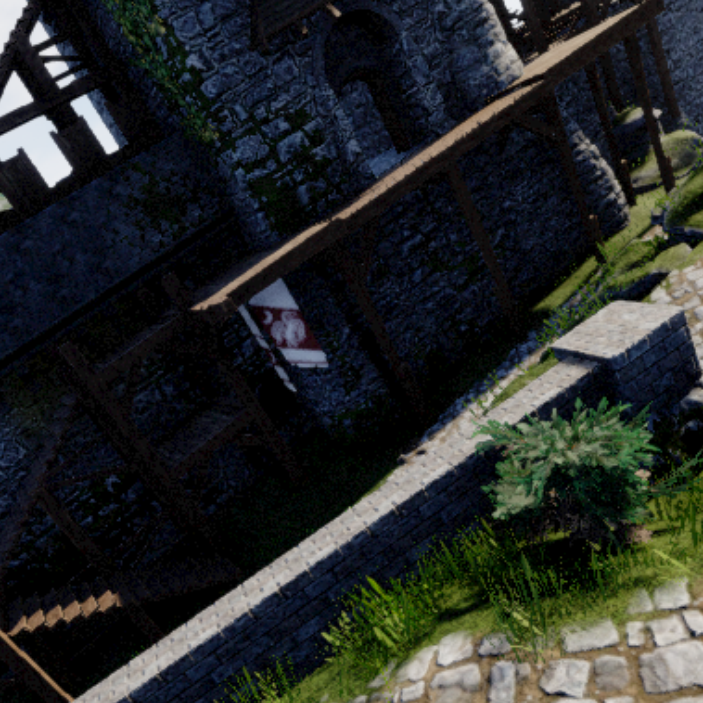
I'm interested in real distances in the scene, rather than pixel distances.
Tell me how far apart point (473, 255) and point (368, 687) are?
55.8 ft

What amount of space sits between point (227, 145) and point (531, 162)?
33.3ft

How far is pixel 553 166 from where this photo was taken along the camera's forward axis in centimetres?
2140

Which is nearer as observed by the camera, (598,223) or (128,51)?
(128,51)

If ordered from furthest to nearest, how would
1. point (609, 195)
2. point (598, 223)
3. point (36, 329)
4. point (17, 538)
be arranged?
point (609, 195) → point (598, 223) → point (36, 329) → point (17, 538)

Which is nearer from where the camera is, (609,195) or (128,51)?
(128,51)

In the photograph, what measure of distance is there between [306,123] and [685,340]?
13.6 m

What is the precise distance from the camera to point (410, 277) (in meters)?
19.0

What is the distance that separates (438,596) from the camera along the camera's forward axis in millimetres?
5367

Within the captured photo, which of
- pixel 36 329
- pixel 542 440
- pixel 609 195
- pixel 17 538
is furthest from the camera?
pixel 609 195

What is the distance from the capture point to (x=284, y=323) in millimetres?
14972

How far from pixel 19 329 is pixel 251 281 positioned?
22.6 ft

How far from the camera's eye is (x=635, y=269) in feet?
43.5

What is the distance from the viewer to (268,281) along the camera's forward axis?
1427 centimetres

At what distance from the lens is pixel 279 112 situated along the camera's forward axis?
1746 cm

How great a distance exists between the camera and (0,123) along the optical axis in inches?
654

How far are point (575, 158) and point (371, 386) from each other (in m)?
10.6

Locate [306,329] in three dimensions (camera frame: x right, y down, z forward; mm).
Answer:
(-1208, -481, 15348)

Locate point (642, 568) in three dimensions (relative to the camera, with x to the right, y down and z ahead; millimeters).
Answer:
(2069, 1581, 4306)

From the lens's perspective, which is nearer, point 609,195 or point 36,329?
point 36,329

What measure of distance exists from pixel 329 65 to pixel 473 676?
60.7 ft

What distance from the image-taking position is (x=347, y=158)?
18.5 m

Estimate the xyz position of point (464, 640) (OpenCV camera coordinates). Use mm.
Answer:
(848, 2203, 4334)
